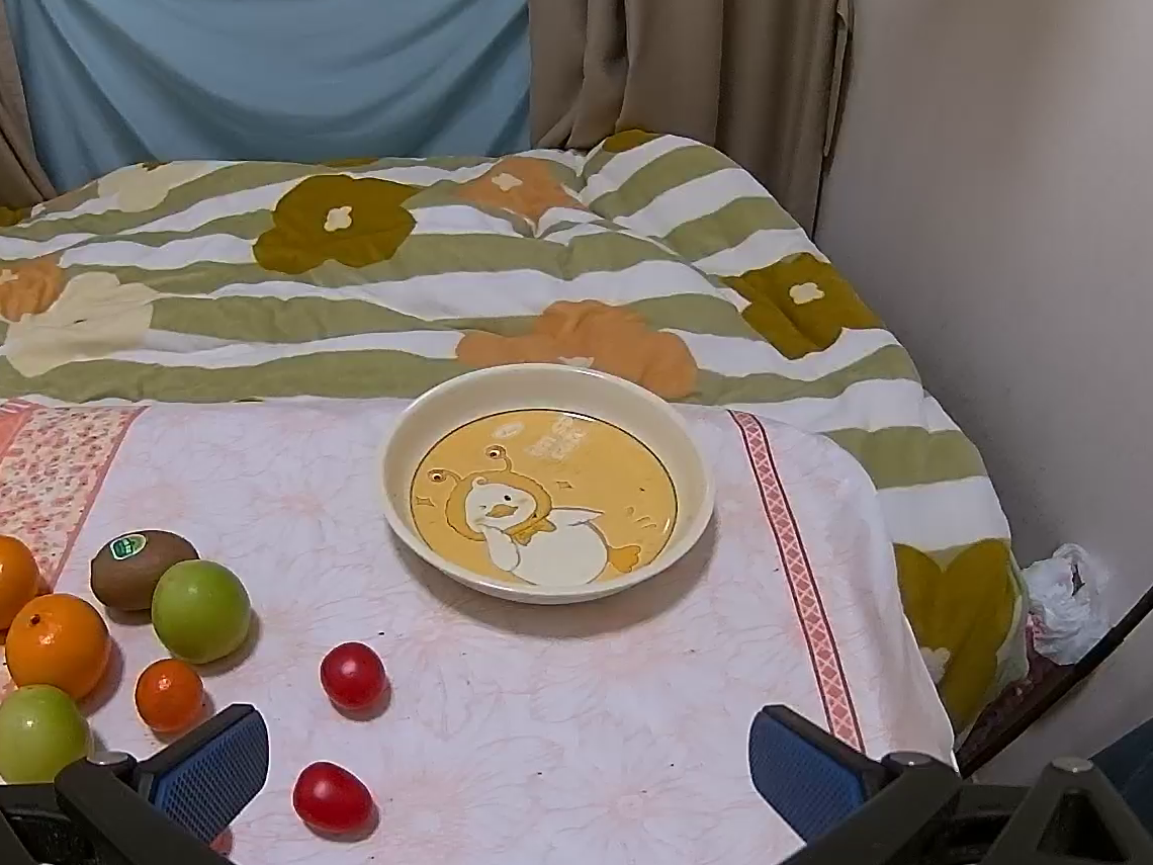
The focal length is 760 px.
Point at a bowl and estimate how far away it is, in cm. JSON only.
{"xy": [544, 484], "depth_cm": 47.2}
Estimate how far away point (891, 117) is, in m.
1.088
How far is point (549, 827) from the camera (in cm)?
32.6
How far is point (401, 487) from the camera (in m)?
0.454
